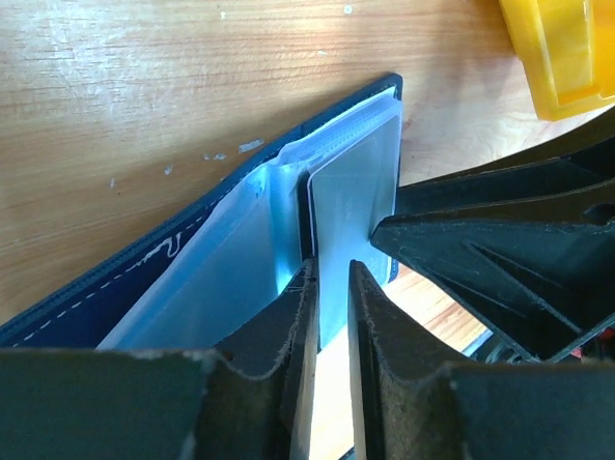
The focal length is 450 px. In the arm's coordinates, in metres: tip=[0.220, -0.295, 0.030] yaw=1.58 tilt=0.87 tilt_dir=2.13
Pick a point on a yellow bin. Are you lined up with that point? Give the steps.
Yellow bin: at (606, 19)
Going straight down, the gripper lands at: (313, 256)
Offset right in the image ≈ 0.168 m
Offset up in the image ≈ 0.072 m
Image right, in the arm's axes = (cos(yaw), sin(yaw)) = (cos(1.58), sin(1.58)) = (-0.009, 1.000)
Image up, in the arm's axes = (-sin(yaw), cos(yaw)) = (-1.000, -0.009)
Move = offset right * image right + offset up * image up = 0.168 * (-0.009, 1.000) + 0.072 * (-1.000, -0.009) = (-0.074, 0.167) m
Target = tip + move = (0.220, -0.295) + (-0.074, 0.167) = (0.146, -0.128) m
Distance to move = sqrt((-0.074)^2 + 0.167^2) = 0.183 m
Lined up (within 0.02 m)? 0.183 >= 0.02, so no
